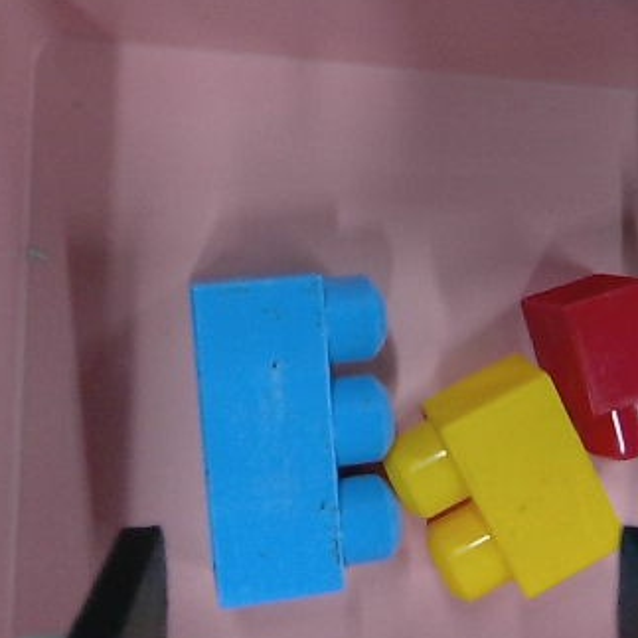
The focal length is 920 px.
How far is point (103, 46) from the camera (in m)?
0.300
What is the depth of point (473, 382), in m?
0.316
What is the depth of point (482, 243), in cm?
33.2
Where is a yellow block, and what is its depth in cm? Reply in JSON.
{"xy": [496, 441], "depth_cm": 29.7}
